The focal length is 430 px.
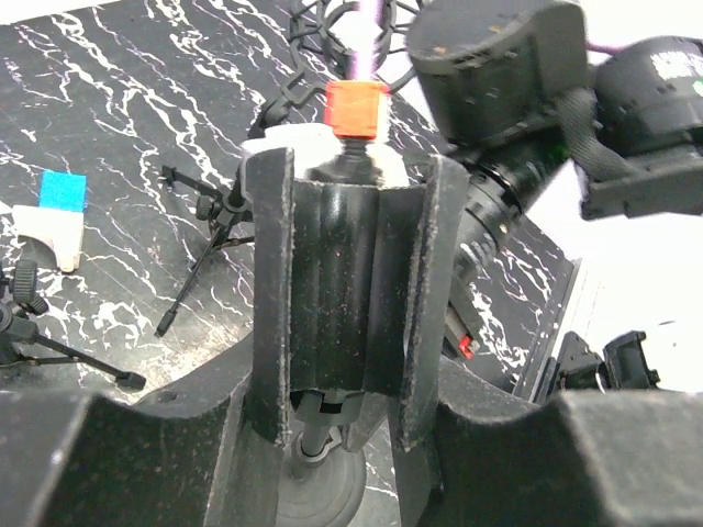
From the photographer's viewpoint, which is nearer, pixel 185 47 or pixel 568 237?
pixel 185 47

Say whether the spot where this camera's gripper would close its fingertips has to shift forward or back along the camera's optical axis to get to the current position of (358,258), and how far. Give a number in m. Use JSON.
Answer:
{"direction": "back", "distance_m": 0.069}

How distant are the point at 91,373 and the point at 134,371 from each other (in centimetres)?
3.1

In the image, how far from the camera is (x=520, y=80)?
0.181 metres

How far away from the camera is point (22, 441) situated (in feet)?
0.104

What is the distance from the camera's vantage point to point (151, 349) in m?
0.371

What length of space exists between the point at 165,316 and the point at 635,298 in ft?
2.569

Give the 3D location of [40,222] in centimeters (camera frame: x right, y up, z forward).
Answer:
(-24.7, 3.6, 34.6)

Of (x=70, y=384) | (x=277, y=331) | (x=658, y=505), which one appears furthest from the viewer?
(x=70, y=384)

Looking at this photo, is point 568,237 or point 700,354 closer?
point 700,354

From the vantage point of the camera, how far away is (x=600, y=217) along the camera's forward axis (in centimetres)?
21.8

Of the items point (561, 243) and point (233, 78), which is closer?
point (233, 78)

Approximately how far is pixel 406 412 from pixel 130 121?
19.59 inches

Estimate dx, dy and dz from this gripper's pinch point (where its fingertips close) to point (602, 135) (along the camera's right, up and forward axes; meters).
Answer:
(0.132, 0.084, 0.065)

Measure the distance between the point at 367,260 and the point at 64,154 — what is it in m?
0.447

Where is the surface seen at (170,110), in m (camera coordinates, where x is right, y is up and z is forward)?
(-0.201, 0.183, 0.497)

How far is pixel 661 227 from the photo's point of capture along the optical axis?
66.8 centimetres

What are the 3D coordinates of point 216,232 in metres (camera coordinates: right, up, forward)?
(-0.121, 0.033, 0.412)

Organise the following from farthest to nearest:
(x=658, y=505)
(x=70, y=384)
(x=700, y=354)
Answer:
1. (x=700, y=354)
2. (x=70, y=384)
3. (x=658, y=505)

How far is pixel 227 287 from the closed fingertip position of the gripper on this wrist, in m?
0.302

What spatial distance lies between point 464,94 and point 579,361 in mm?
543

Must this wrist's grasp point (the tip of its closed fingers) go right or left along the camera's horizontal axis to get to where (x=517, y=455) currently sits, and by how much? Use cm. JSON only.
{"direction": "right", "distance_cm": 2.0}

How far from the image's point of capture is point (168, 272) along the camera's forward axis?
0.409 metres

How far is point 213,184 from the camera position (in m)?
0.478

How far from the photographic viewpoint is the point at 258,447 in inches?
3.48

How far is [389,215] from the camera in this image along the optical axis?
0.256 feet
